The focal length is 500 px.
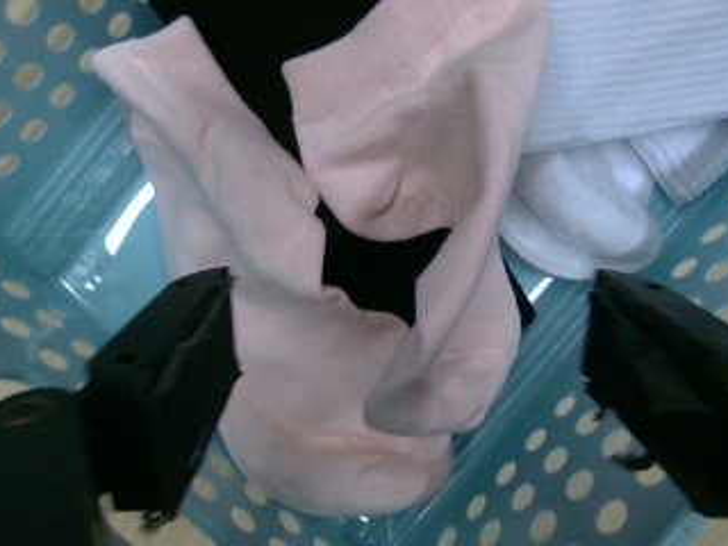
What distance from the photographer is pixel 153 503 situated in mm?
70

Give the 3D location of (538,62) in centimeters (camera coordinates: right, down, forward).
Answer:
(4.9, -5.9, 13.8)

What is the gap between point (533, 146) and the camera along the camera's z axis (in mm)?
151

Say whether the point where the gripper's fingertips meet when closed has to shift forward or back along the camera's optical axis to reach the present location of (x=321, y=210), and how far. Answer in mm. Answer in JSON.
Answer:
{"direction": "forward", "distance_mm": 48}

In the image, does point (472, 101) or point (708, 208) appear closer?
point (472, 101)

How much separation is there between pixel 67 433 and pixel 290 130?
11.7cm

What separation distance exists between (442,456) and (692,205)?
0.426ft

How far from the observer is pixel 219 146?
142 mm

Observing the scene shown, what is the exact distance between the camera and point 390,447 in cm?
17.4

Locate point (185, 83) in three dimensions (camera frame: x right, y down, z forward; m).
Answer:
(-0.052, -0.056, 0.145)

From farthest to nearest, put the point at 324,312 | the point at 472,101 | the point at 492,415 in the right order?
the point at 492,415
the point at 324,312
the point at 472,101

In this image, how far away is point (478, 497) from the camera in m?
0.17

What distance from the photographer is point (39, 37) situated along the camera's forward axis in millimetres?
141

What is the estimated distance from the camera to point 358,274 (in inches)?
6.71

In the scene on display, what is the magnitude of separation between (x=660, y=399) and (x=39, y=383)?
0.492 ft

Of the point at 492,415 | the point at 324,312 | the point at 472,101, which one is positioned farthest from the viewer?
the point at 492,415

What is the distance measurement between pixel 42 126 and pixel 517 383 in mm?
189

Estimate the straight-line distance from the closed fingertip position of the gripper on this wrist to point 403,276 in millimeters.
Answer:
63

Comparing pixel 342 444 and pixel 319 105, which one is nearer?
pixel 319 105

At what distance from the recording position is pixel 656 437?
7.4 centimetres

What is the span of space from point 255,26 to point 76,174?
8.9 centimetres

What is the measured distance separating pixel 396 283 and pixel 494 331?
39 mm

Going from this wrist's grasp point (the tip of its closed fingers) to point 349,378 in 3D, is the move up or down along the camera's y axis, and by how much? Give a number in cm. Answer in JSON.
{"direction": "down", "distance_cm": 2.9}

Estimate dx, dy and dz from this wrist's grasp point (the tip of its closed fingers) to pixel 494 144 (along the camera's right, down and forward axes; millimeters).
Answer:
(25, -42, 19)

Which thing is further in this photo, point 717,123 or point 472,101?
point 717,123

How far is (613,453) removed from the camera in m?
0.13

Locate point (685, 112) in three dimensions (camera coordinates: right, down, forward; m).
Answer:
(0.105, -0.052, 0.160)
